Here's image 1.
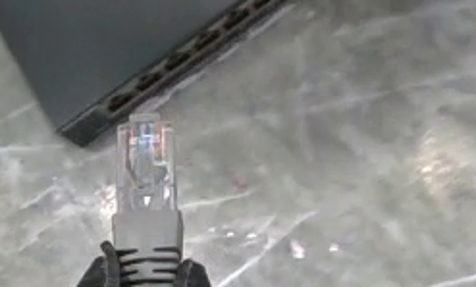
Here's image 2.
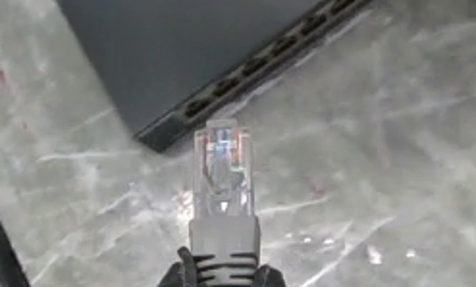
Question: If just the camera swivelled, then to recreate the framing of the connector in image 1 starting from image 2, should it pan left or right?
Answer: Right.

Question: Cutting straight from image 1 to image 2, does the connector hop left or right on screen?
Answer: Right.

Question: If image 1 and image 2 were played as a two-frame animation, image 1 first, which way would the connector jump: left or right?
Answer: Right.

